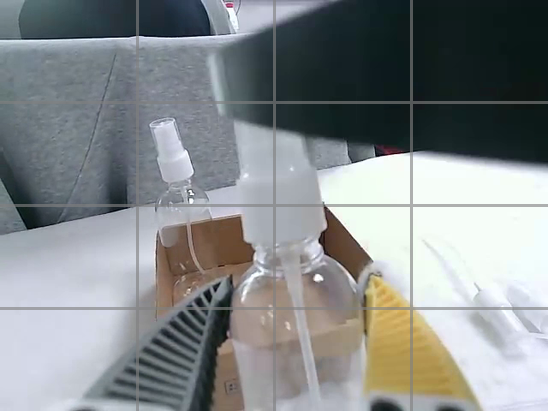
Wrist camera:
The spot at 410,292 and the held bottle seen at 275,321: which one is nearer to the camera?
The held bottle seen at 275,321.
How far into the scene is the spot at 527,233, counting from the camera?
Roughly 412 millimeters.
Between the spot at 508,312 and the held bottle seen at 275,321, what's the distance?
They're about 251 millimeters apart.
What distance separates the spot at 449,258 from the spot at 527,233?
Straight line: 101 millimeters.
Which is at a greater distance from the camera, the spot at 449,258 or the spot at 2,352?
That would be the spot at 449,258.
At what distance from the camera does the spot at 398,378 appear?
About 83 millimeters.
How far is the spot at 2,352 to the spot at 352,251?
About 290 millimeters apart.
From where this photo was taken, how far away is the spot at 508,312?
That's 286 millimeters.
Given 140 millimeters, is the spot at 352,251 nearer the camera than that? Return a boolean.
False
